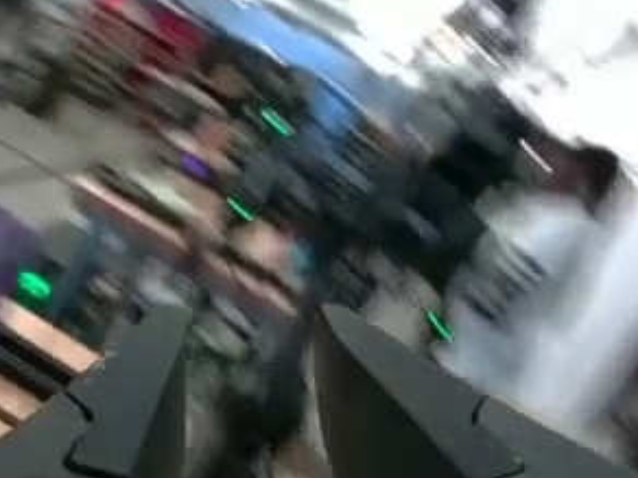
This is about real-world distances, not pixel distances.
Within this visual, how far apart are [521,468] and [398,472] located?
0.016 meters

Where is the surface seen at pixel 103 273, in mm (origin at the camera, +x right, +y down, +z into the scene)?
(-632, 103, 2010)

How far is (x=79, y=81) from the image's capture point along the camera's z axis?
5.027 meters

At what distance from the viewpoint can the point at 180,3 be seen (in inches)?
193.60

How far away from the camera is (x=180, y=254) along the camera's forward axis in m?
1.795

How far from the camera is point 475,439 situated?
69mm

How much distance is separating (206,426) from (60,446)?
868 mm

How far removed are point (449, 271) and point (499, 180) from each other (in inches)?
3.38

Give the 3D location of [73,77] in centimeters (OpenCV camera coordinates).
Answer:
(-182.5, -120.5, 501.2)

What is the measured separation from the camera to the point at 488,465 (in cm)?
6.5

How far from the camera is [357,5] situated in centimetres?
485.7

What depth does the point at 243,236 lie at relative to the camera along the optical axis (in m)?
2.038

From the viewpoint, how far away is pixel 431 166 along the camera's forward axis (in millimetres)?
590

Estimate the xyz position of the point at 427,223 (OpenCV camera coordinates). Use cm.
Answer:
(8.4, -1.3, 59.3)

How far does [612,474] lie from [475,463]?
1.1 cm

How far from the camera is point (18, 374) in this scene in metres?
0.784
